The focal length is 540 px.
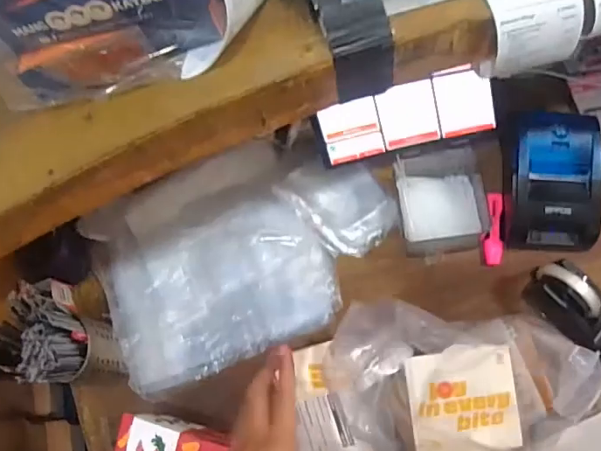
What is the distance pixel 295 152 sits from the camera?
763 millimetres

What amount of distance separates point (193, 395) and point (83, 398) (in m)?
0.181

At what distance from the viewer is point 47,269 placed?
0.725 metres

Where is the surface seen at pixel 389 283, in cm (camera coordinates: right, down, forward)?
(12.1, 7.8, 71.8)

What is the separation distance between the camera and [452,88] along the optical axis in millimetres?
674

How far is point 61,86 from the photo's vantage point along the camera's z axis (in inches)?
15.56

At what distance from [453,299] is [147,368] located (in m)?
0.442

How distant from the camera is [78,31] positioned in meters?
0.355

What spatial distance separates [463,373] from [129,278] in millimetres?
512

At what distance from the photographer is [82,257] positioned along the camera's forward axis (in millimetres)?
789

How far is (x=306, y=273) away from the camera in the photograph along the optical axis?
0.740 metres

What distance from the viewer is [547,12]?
0.359 metres

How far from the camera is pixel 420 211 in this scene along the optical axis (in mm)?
709

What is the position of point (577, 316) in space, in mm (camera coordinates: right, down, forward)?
(330, 108, 577)

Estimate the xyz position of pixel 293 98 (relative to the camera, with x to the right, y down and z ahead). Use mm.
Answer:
(-8, -95, 396)
